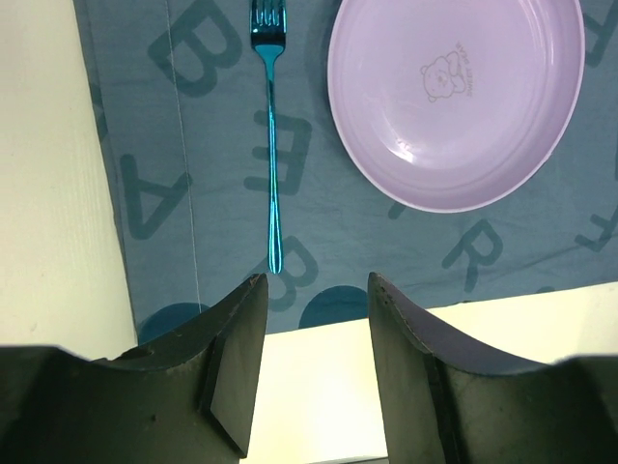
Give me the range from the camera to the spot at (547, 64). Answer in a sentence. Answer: The spot at (547, 64) has a depth from the camera of 12 inches.
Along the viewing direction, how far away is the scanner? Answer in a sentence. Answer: I can't see the scanner here.
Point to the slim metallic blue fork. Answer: (270, 145)
